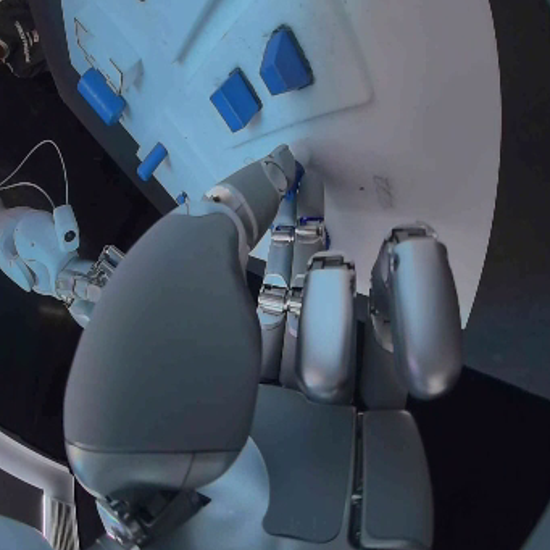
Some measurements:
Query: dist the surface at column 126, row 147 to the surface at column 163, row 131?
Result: They're about 21.9cm apart.
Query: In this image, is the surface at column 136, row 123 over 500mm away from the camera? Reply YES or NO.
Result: NO
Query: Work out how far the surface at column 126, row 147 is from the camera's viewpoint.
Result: About 31.8cm from the camera.
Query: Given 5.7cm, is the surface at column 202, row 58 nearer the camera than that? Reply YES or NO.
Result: NO
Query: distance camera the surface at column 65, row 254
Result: Roughly 22.7cm.
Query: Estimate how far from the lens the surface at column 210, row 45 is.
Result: Maybe 9.6cm.
